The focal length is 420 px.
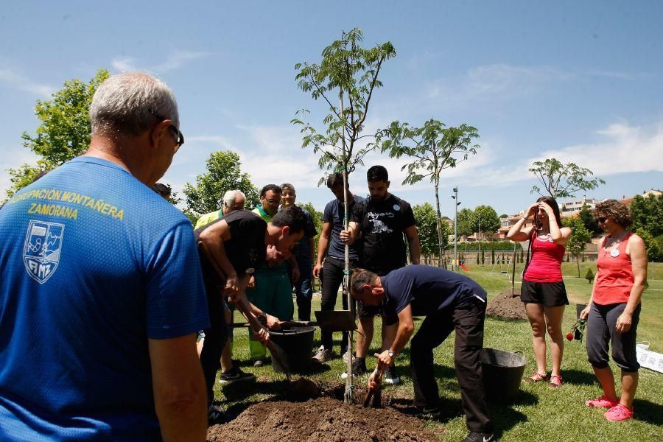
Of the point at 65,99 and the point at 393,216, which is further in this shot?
the point at 65,99

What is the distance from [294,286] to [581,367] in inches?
157

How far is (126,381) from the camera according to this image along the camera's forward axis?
1.04 m

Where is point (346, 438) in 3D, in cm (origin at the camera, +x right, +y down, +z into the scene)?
(11, 162, 315)

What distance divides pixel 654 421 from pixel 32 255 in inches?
199

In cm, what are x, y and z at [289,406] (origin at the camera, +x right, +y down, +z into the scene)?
(-37, 163, 373)

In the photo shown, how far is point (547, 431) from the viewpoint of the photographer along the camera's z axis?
369 cm

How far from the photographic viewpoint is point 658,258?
130ft

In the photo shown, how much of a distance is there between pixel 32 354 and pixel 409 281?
2.93 meters

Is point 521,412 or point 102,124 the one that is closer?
point 102,124

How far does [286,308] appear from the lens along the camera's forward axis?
5367mm

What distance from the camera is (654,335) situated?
28.6 ft

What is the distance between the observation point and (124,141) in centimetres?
120

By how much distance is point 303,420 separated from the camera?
3.49 meters

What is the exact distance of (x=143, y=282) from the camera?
1.02 metres

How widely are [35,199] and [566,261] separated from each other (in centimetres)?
5105

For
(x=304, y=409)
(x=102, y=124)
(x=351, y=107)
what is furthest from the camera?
(x=351, y=107)

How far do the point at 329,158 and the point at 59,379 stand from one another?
3781 millimetres

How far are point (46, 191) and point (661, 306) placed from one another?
60.2 ft

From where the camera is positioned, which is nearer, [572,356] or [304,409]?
[304,409]

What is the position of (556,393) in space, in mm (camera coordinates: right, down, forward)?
(2408, 1840, 4523)

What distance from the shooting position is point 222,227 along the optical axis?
10.8ft

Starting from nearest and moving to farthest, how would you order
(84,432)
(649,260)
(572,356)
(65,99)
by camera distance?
(84,432), (572,356), (65,99), (649,260)
